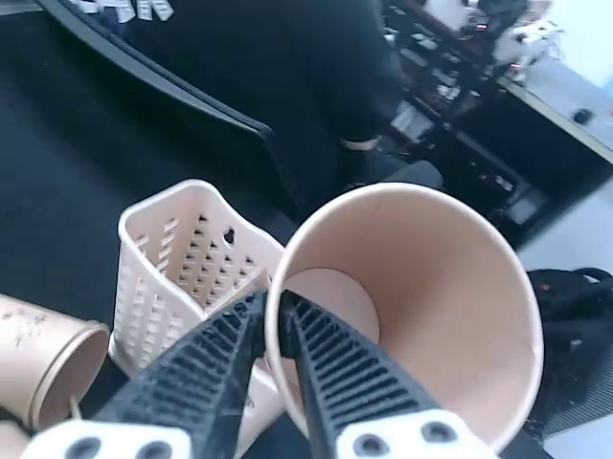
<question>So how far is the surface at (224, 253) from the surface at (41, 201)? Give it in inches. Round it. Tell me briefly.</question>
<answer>Between the surface at (224, 253) and the surface at (41, 201), the distance is 8 in.</answer>
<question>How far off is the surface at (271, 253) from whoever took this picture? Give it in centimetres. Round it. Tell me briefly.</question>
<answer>From where the picture was taken, the surface at (271, 253) is about 32 cm away.</answer>
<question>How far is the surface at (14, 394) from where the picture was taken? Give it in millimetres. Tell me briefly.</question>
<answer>The surface at (14, 394) appears at a camera distance of 263 mm.</answer>
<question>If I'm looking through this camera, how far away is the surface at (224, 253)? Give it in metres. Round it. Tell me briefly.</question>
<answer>The distance between the lens and the surface at (224, 253) is 0.34 m.</answer>
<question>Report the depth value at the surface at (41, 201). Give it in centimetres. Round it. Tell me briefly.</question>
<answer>The distance between the lens and the surface at (41, 201) is 41 cm.</answer>
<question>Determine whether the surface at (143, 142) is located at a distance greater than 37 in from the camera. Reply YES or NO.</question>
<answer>NO</answer>
